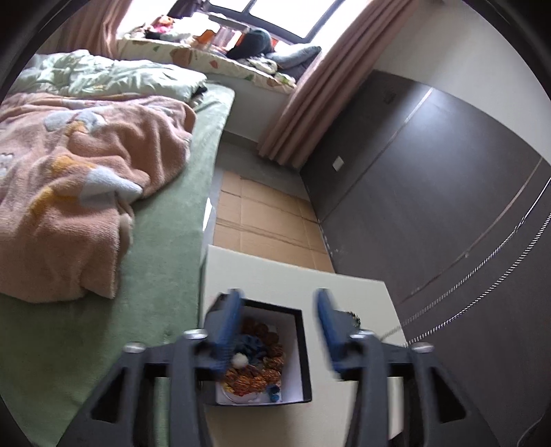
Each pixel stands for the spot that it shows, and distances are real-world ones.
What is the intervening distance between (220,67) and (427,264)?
1722 millimetres

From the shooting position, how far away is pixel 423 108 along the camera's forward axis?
2.535 feet

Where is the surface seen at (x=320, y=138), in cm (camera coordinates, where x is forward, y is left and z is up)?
(164.9, -37.3, 86.2)

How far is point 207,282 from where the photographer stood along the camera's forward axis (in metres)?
0.27

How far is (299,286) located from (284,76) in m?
1.62

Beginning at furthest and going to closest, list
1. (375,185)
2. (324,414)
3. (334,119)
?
(334,119)
(375,185)
(324,414)

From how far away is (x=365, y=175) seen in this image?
112.7 cm

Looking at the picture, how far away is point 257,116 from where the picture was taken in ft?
4.83

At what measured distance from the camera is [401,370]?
62 millimetres

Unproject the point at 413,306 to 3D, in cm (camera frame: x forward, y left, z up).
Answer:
(69.4, -54.7, -27.2)

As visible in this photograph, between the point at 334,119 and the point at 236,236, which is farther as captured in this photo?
the point at 334,119

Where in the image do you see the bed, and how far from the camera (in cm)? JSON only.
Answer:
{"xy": [162, 275], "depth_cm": 24.3}

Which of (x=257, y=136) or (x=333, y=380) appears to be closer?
(x=333, y=380)

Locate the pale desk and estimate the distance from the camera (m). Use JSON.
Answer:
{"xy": [293, 279], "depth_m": 0.361}

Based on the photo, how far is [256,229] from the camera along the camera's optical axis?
1092 mm

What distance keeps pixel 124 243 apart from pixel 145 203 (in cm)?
12.0

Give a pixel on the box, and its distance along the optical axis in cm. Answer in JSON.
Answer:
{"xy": [258, 361], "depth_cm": 21.9}

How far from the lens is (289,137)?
1.50m

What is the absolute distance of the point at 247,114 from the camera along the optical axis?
144.3 cm

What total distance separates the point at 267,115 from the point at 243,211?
90.3cm
